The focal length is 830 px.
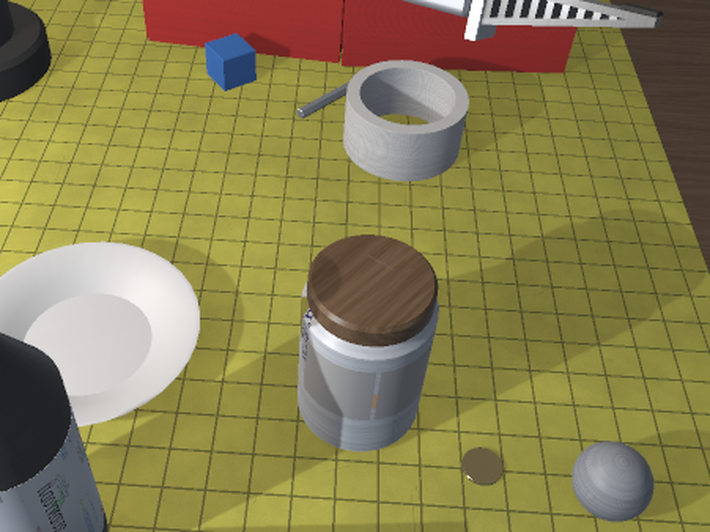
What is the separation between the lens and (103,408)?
0.48 m

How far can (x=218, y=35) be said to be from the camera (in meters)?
0.76

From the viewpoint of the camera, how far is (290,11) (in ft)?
2.39

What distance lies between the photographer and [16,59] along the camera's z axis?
679 millimetres

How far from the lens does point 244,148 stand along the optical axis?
0.67m

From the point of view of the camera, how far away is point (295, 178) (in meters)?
0.65

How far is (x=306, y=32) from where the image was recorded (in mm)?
743

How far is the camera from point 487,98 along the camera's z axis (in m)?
0.74
